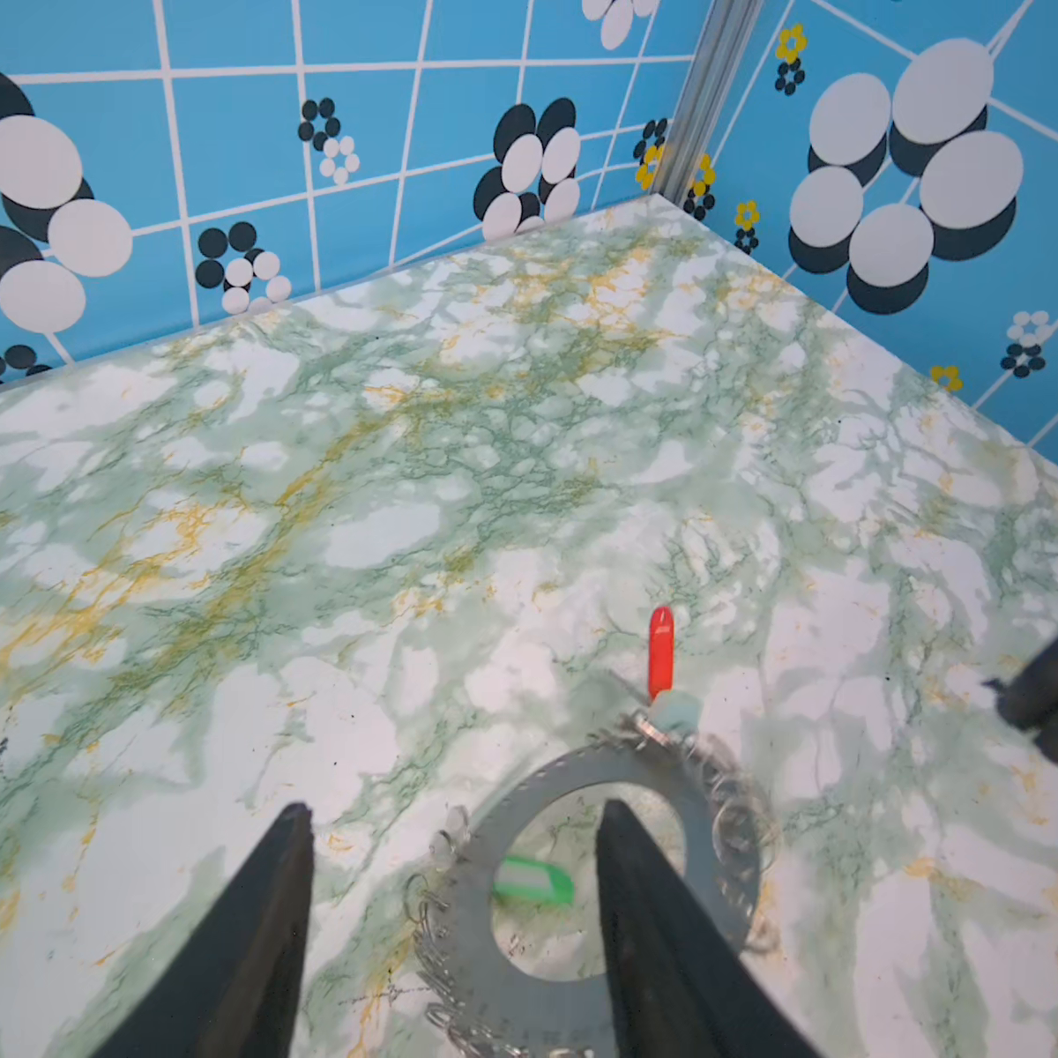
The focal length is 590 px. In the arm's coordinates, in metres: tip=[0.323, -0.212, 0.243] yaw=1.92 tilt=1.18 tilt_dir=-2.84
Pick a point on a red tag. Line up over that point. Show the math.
Red tag: at (665, 614)
Where the gripper would land: (390, 965)
Offset right in the picture ≈ 0.161 m
Offset up in the picture ≈ 0.164 m
Picture right, in the arm's axes = (cos(yaw), sin(yaw)) = (cos(1.92), sin(1.92)) = (-0.342, 0.940)
Picture up, in the arm's axes = (-sin(yaw), cos(yaw)) = (-0.940, -0.342)
Move = offset right × picture right + offset up × picture up = 0.161 × (-0.342, 0.940) + 0.164 × (-0.940, -0.342) = (-0.209, 0.095) m
Goal = tip + move = (0.323, -0.212) + (-0.209, 0.095) = (0.114, -0.117) m
Distance to move = √((-0.209)² + 0.095²) = 0.230 m
Lined up already (within 0.02 m)? 0.230 ≥ 0.02, so no
